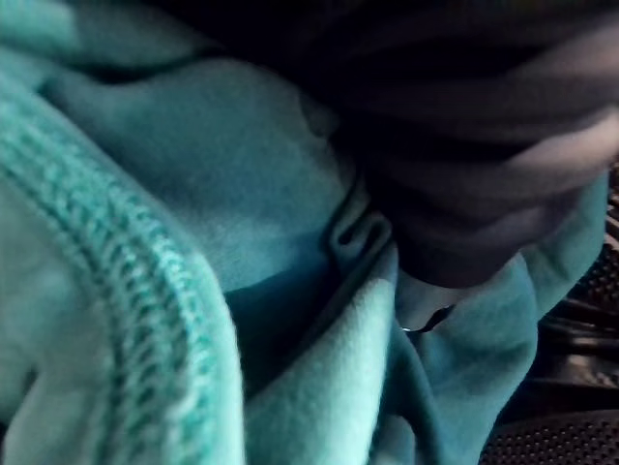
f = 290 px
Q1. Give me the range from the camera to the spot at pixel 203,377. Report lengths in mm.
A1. 69 mm

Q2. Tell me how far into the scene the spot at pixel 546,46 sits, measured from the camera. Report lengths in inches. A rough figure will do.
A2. 2 in

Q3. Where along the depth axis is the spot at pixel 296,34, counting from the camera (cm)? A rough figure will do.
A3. 7 cm

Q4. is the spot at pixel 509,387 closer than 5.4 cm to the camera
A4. no

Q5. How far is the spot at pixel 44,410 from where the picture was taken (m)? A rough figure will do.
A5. 0.07 m

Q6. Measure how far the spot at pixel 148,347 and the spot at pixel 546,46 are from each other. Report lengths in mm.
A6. 109 mm

